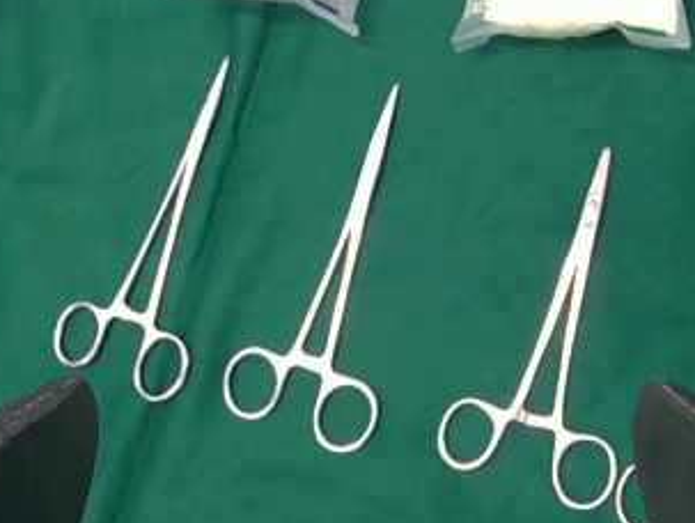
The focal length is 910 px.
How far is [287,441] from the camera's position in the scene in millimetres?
385

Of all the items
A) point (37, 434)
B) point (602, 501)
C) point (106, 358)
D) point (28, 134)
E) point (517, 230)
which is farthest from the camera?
point (28, 134)

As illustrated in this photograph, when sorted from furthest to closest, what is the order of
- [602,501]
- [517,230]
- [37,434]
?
[517,230], [602,501], [37,434]

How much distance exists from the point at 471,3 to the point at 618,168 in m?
0.090

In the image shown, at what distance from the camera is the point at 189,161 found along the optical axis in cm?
42.3

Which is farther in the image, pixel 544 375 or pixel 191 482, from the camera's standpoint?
pixel 191 482

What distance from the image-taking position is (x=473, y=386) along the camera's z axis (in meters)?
0.363

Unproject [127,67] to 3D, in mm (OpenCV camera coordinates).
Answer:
(-107, -95, 445)

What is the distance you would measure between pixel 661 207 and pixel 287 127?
16.6cm

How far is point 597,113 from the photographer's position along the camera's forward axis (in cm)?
36.4

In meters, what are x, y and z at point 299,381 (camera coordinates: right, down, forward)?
(-0.020, 0.052, 0.388)

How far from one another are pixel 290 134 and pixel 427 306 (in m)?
0.102

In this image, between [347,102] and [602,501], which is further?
[347,102]

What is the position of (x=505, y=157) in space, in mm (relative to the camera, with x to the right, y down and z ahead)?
(66, -43, 374)

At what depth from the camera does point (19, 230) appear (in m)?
0.449

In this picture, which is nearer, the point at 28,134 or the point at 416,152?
the point at 416,152

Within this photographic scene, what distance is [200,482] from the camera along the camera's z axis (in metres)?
0.395

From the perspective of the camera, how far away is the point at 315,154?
40.3 centimetres

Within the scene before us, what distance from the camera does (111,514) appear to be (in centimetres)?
40.6

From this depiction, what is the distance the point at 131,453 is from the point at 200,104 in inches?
6.45

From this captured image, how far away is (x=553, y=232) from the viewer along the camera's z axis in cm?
36.2

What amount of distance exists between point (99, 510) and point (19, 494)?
306mm
